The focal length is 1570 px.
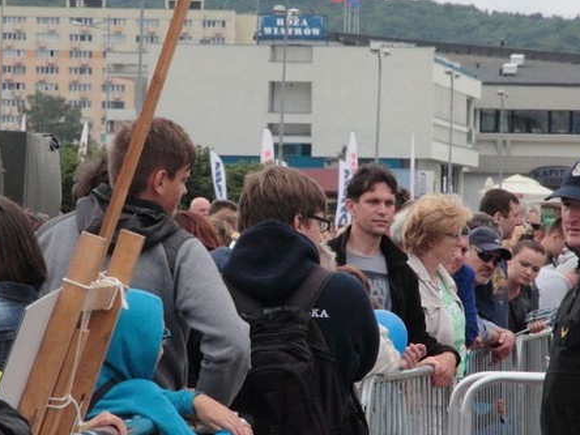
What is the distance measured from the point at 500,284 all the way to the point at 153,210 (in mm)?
4922

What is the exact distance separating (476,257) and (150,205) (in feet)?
14.0

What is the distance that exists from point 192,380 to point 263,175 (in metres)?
0.76

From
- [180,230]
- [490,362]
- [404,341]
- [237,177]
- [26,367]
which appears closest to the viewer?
[26,367]

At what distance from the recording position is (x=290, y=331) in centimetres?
502

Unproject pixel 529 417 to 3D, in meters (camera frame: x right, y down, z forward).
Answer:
(1.19, 0.99, 7.83)

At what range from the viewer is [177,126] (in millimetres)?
5099

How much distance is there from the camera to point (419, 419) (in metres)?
6.59

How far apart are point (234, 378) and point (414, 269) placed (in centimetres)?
279

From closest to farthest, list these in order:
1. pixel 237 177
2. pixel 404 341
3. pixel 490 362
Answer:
pixel 404 341 → pixel 490 362 → pixel 237 177

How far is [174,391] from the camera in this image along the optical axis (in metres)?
4.73

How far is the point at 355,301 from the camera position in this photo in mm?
5233

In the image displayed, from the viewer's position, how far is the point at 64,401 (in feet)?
12.5

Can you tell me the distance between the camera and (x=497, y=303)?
30.7ft

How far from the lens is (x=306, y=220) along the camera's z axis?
5462mm

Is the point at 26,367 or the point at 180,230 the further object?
the point at 180,230

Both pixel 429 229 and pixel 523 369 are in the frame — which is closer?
pixel 429 229

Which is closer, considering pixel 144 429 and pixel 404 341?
pixel 144 429

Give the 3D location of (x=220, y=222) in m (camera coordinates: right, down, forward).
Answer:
(-0.47, 0.04, 10.56)

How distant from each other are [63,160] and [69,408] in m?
60.0

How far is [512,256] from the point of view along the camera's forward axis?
32.6ft

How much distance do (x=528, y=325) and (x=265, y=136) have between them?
124 feet

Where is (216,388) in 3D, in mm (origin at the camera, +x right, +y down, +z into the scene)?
(-222, 514, 4720)
